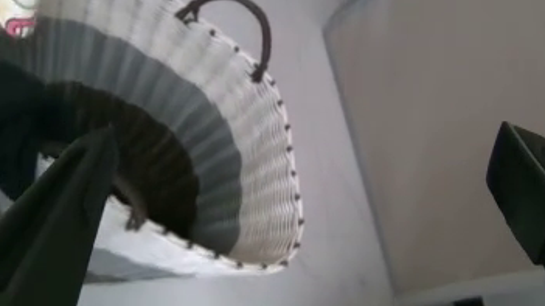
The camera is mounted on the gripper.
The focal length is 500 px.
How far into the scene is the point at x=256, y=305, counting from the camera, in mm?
Looks like 1079 millimeters.
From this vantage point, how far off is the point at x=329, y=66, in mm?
The point at x=329, y=66 sits about 1440 millimeters away.
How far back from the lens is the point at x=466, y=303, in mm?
Estimated at 1338 millimeters.
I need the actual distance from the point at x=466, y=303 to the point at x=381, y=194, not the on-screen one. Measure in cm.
The distance is about 37 centimeters.
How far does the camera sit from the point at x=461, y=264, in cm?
Its depth is about 113 centimeters.
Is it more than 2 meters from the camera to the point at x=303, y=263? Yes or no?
no
